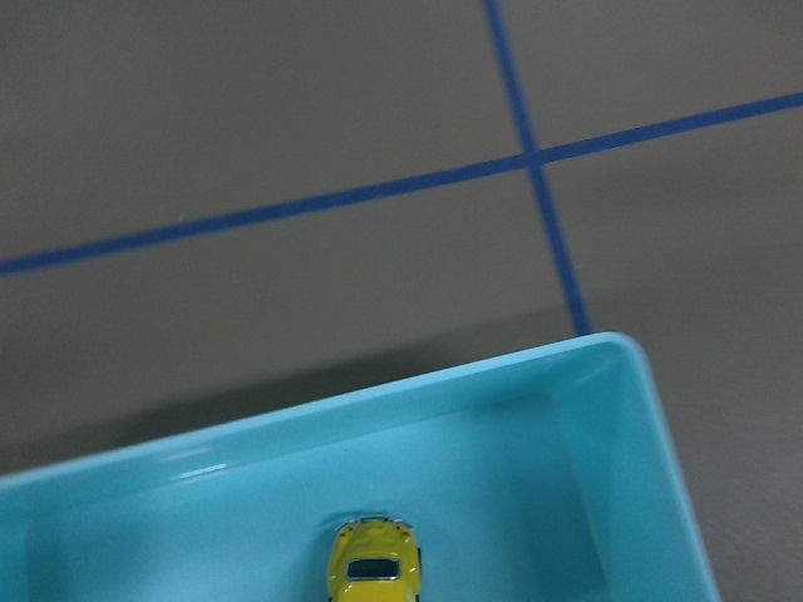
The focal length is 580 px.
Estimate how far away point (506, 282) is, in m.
0.396
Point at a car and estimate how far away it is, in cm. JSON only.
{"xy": [374, 563], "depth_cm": 31.5}
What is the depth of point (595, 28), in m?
0.448
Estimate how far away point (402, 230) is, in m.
0.405
